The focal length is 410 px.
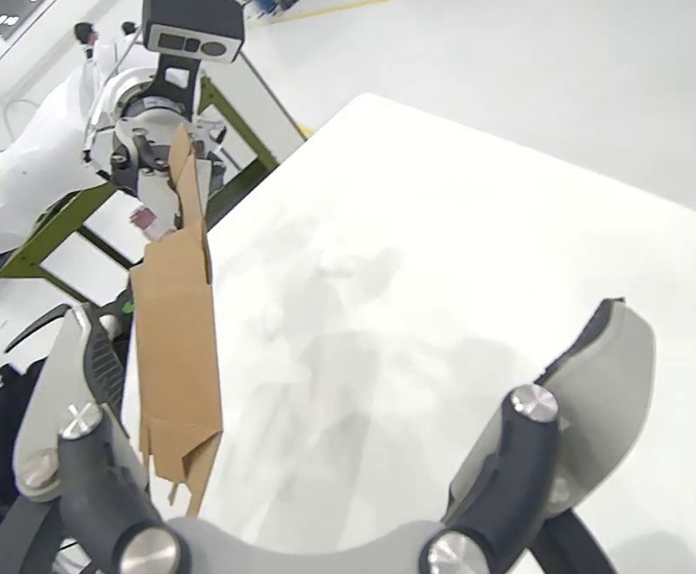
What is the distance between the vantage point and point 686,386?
21.7cm

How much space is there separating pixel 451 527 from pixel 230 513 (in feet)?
1.148

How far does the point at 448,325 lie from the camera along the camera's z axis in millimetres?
333

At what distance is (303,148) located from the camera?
74.0cm

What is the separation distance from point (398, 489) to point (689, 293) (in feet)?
0.715

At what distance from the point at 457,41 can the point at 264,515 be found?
2.424m

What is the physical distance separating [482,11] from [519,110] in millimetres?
1083

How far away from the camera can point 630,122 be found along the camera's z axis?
3.832 feet

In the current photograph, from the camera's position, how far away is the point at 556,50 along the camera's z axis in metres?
1.579

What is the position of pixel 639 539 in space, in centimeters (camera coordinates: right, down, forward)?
(14.0, 12.1, 19.4)

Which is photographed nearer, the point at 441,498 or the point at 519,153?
the point at 441,498

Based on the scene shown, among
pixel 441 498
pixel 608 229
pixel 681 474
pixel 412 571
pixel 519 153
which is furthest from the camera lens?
pixel 519 153

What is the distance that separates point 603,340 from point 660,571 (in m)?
0.179

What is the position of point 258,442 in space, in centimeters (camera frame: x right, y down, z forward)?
(-8.6, 14.4, 38.1)

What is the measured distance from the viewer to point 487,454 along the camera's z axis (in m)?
0.077

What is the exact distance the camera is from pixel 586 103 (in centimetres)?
131.5

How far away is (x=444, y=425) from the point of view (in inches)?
11.33

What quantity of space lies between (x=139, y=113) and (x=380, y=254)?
0.258 m

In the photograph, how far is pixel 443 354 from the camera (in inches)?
12.62

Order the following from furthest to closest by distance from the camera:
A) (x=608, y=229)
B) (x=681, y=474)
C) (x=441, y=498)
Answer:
(x=608, y=229)
(x=441, y=498)
(x=681, y=474)

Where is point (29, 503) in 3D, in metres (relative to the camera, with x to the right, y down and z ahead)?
(-0.060, 0.041, 0.071)

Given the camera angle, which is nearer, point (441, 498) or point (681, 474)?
point (681, 474)

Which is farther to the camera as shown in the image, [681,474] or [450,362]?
[450,362]
